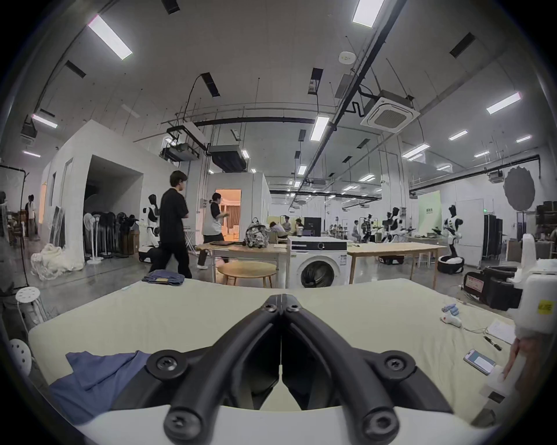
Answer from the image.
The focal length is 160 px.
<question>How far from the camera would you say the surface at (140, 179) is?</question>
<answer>370 centimeters</answer>
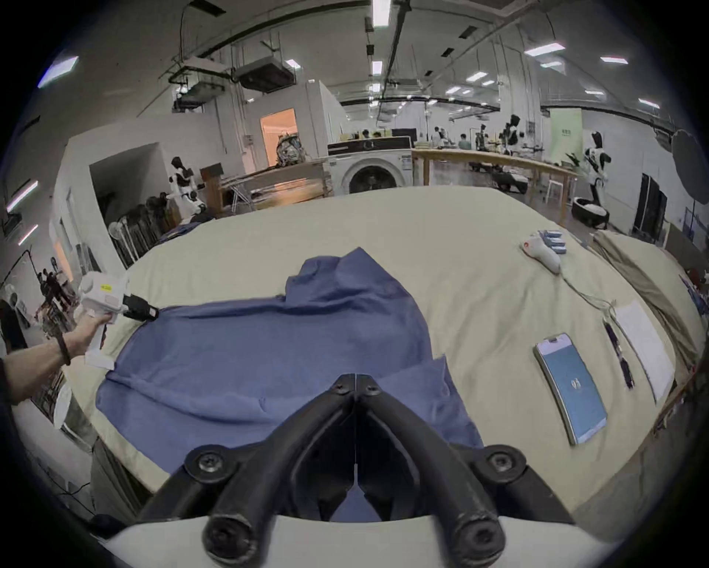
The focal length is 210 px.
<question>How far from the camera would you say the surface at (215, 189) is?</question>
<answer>396 centimeters</answer>
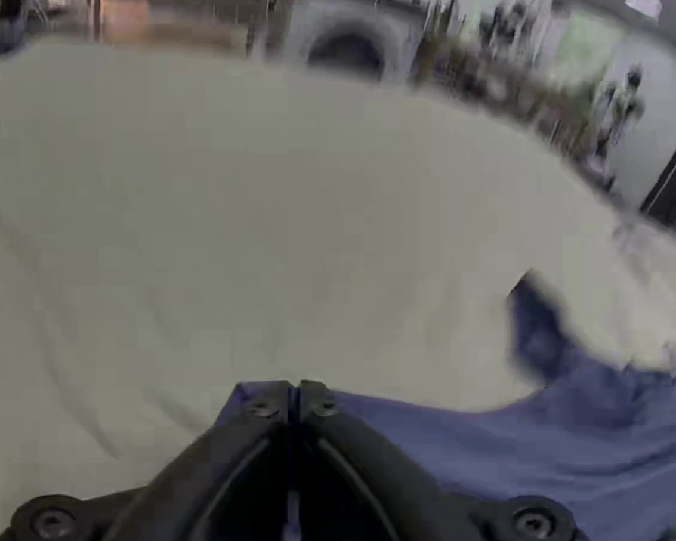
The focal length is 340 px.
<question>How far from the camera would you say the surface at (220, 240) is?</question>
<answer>30 centimeters</answer>
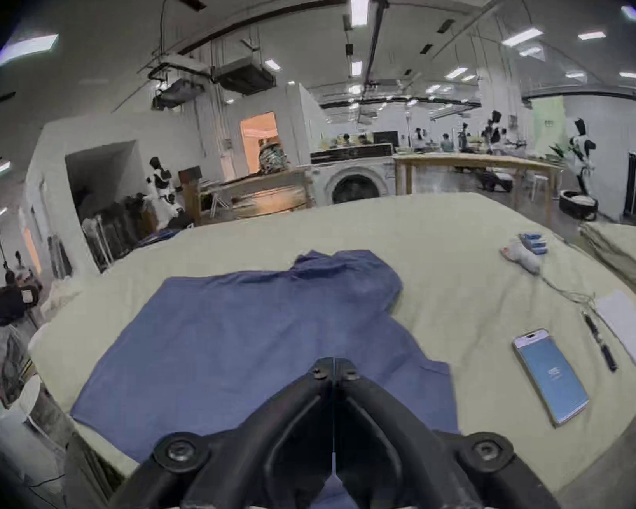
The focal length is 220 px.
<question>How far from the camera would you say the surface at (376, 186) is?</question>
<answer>151 centimeters</answer>
